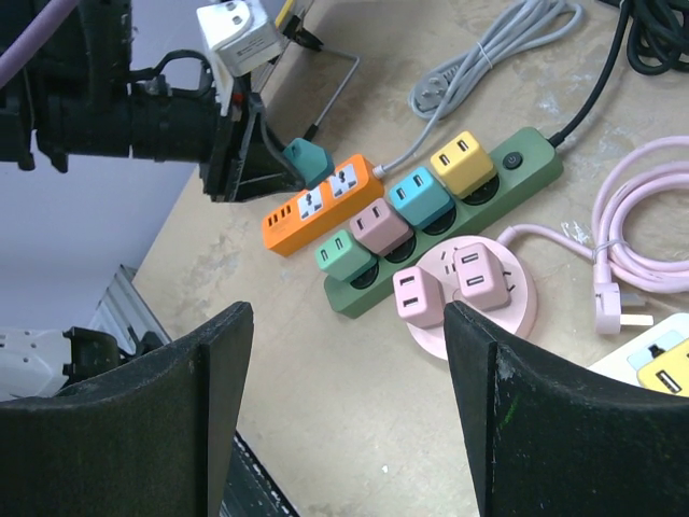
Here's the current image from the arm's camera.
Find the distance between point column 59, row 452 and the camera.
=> 5.3 cm
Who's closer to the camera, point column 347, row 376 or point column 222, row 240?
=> point column 347, row 376
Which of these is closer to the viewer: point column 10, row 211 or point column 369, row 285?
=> point column 369, row 285
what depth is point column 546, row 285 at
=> 34.4 cm
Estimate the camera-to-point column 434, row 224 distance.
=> 38.6 cm
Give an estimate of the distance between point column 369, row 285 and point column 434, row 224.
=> 8.5 cm
